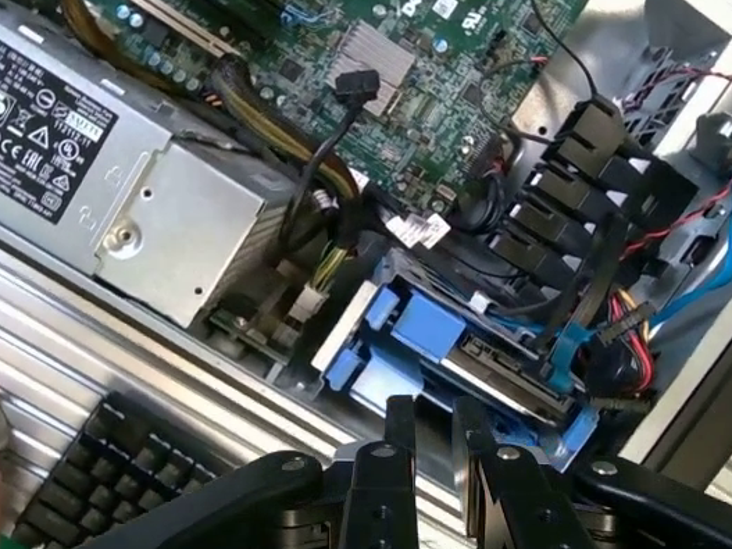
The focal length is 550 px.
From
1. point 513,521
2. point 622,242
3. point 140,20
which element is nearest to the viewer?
point 513,521

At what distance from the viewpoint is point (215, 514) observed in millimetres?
89

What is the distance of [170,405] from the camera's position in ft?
1.361

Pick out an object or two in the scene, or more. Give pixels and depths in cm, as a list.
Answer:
- green motherboard (366, 7): 34.5 cm
- silver power supply (157, 223): 22.1 cm
- disk (428, 339): 23.7 cm

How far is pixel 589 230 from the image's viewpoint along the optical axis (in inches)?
11.41

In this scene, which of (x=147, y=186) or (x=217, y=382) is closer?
(x=147, y=186)

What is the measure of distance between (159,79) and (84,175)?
157 mm

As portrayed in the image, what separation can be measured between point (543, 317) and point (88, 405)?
13.20 inches

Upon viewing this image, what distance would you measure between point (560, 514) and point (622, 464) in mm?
27

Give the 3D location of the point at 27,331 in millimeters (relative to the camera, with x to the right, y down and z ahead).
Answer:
(-246, 41, 407)

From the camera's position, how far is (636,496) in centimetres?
9.4

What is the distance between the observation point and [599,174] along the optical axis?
0.937ft

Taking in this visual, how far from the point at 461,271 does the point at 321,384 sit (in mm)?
162

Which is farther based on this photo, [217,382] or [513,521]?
[217,382]

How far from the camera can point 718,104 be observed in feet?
0.890

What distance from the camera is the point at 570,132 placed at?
0.287 m

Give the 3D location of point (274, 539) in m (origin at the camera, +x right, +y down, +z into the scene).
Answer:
(-0.016, 0.047, 0.099)

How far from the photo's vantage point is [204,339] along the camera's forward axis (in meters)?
0.237
